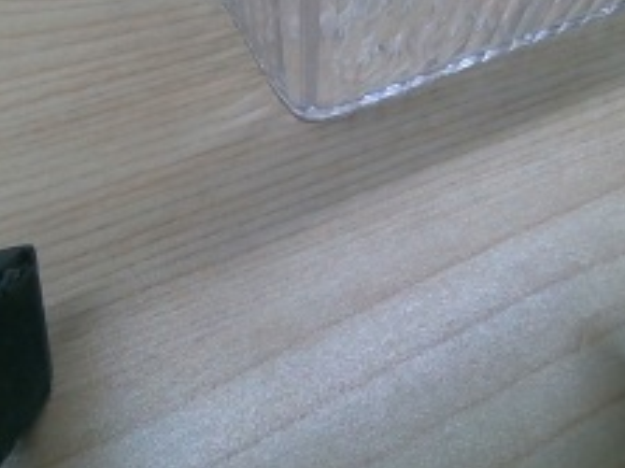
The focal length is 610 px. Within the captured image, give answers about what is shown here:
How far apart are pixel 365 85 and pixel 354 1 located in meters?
0.025

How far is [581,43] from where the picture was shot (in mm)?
138

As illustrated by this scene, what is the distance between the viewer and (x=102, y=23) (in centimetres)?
13.2

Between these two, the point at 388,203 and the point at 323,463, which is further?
the point at 388,203

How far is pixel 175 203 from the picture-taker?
0.115 metres

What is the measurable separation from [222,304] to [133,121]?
43mm

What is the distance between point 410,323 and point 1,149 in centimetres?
8.5

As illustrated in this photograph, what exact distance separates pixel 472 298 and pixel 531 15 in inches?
2.39

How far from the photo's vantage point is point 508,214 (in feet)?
0.390

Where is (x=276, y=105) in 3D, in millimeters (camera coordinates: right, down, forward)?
(-8, -27, 126)

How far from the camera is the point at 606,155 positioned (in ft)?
0.413

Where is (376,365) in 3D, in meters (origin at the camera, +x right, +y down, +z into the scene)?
(0.011, 0.022, 0.105)

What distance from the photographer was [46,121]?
120mm

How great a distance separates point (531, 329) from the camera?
0.110 meters

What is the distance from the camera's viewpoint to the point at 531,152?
12.5 cm

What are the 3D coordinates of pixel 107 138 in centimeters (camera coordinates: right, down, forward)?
(-4.1, -1.9, 11.9)

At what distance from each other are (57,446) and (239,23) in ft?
0.294

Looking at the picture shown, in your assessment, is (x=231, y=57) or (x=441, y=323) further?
(x=231, y=57)

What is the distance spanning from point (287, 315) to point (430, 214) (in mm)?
34

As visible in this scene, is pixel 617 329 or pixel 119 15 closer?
pixel 617 329

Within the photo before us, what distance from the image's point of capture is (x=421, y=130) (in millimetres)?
126
